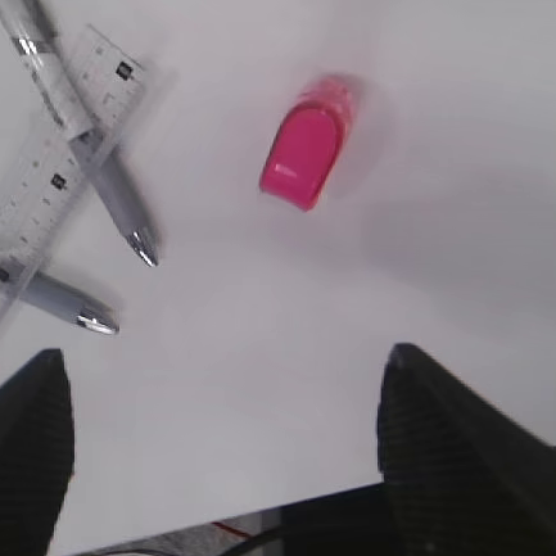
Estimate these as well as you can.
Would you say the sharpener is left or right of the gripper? Right
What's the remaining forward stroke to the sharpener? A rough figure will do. Roughly 7 cm
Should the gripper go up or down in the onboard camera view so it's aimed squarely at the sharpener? Up
